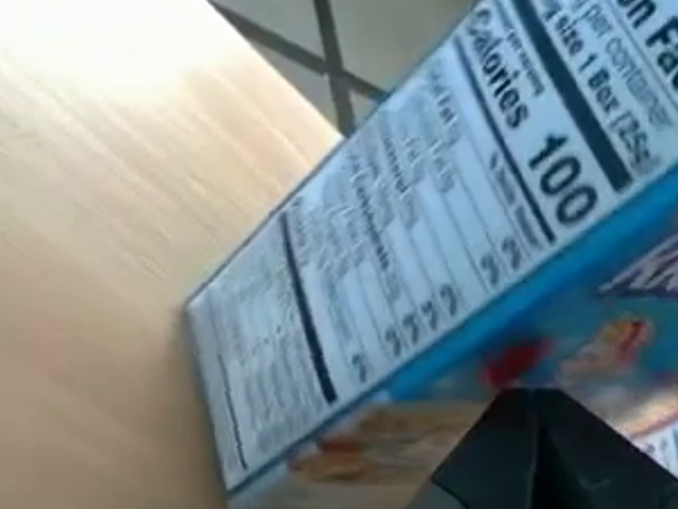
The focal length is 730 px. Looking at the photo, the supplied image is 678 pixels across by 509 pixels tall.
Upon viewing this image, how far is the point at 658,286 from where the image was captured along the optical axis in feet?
0.32

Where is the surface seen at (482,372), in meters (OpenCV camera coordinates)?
(0.021, 0.017, 0.105)

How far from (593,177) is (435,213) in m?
0.03

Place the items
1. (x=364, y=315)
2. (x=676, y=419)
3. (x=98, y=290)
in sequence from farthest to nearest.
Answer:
(x=676, y=419) → (x=98, y=290) → (x=364, y=315)

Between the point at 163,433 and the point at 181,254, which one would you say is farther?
the point at 181,254

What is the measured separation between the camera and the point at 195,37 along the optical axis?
19.3 cm

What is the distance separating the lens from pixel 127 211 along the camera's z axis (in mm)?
153

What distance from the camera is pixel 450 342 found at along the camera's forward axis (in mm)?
101

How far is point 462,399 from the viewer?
111 mm

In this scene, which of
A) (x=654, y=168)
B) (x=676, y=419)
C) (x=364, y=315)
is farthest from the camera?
(x=676, y=419)

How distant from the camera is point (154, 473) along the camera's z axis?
0.13 meters

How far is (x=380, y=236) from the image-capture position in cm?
11.3

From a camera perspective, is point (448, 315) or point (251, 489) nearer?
point (448, 315)

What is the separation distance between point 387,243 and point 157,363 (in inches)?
2.07

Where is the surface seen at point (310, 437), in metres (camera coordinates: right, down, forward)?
(-0.004, 0.029, 0.118)

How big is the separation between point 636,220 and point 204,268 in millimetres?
97

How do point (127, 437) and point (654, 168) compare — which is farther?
point (127, 437)

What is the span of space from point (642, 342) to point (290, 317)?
2.30 inches

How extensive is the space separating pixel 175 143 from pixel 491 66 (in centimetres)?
8.8

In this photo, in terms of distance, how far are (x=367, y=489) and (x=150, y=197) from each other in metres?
0.07

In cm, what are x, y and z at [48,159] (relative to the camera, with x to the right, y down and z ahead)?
(-5.2, -1.7, 14.8)

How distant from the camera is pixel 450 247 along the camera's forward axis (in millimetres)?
103

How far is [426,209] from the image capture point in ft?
0.35
